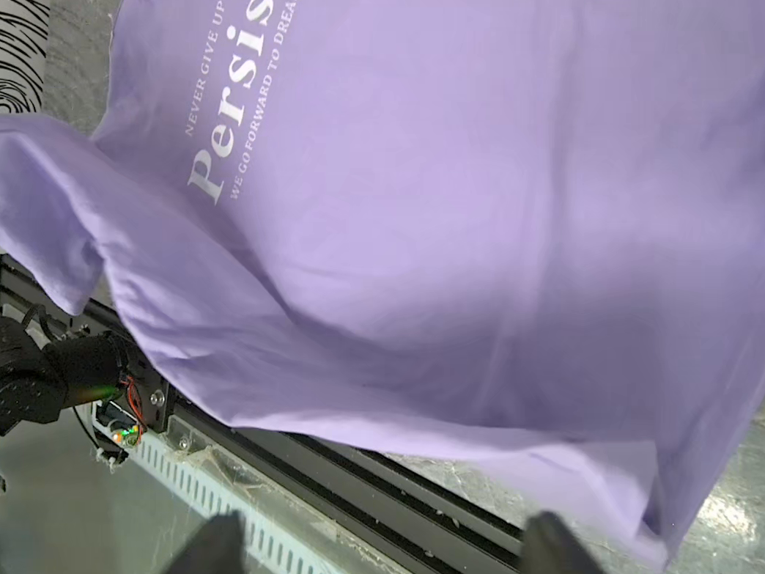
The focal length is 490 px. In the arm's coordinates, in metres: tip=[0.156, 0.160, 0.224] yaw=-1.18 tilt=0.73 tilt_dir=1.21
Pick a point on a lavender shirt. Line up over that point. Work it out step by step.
Lavender shirt: at (521, 74)
Spot straight below the gripper: (594, 361)
Offset right in the picture ≈ -0.039 m
Offset up in the picture ≈ 0.155 m
Picture right, in the arm's axes = (cos(yaw), sin(yaw)) = (cos(-1.18), sin(-1.18)) = (0.381, -0.925)
Picture up, in the arm's axes = (-sin(yaw), cos(yaw)) = (0.925, 0.381)
Move = offset right * picture right + offset up * picture up = -0.039 * (0.381, -0.925) + 0.155 * (0.925, 0.381) = (0.129, 0.095) m
Target = tip + move = (0.156, 0.160) + (0.129, 0.095) = (0.285, 0.255) m
Distance to move = sqrt(0.129^2 + 0.095^2) = 0.160 m
Already lined up (within 0.02 m)? 0.160 >= 0.02, so no
